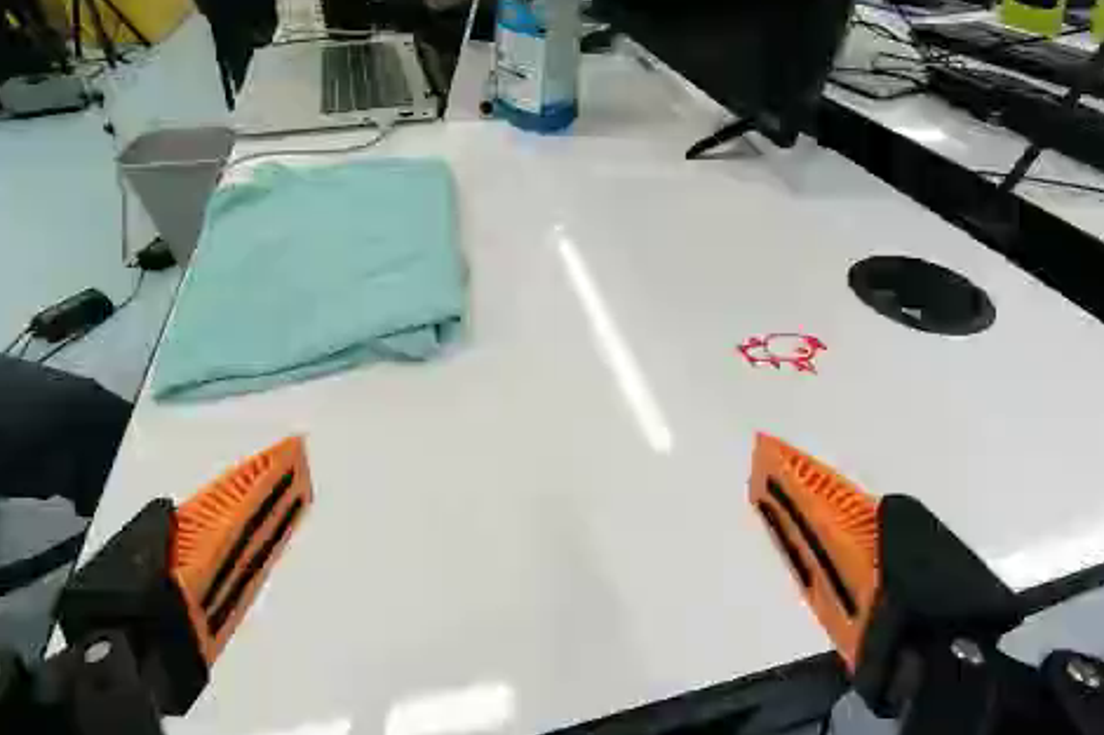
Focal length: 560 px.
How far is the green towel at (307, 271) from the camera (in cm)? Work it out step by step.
Physical span: about 19.4 cm
Endpoints: (180, 290), (463, 249)
Apparent span = sqrt((463 - 180)^2 + (290 - 249)^2) = 286 px
Distance from the camera = focal length * physical span / apparent span = 560 * 19.4 / 286 = 38.0 cm
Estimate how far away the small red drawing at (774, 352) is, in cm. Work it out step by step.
Physical span: about 4.8 cm
Endpoints: (741, 352), (820, 352)
Apparent span = 820 - 741 = 79 px
Distance from the camera = focal length * physical span / apparent span = 560 * 4.8 / 79 = 34.0 cm
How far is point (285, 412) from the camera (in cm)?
29.9
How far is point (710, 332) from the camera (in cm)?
35.2
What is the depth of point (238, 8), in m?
1.220
